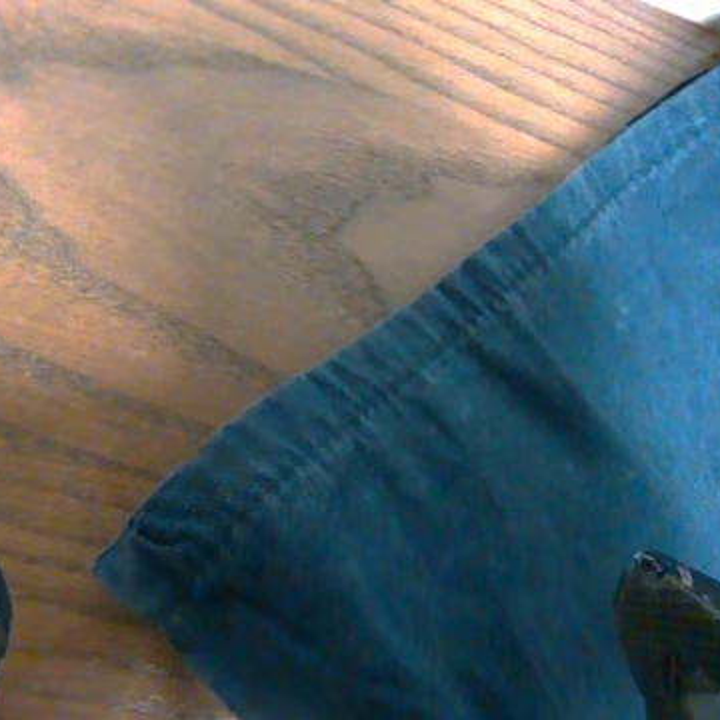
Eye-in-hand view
Sideways, where's the denim compared to the fingertips in centimetres?
right: 8.2 centimeters
How far ahead along the tool axis is the denim from the TCP in centimetres?
~6.6 centimeters
